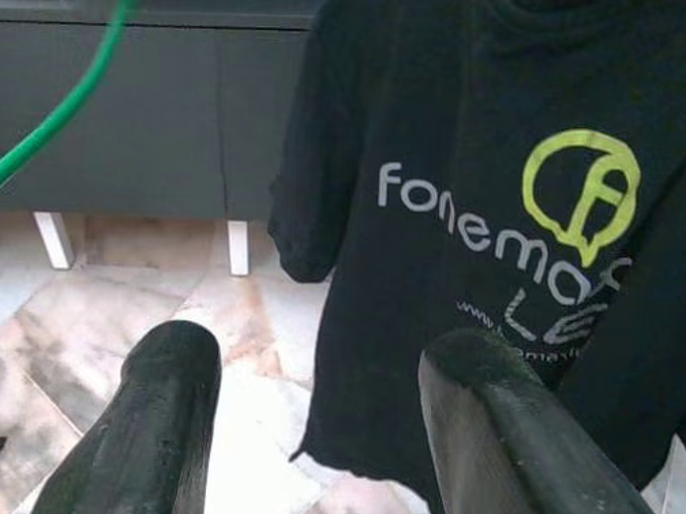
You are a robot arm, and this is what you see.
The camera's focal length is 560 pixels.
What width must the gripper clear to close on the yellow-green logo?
6.5 cm
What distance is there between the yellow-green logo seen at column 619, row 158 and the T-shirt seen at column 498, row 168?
7.0 cm
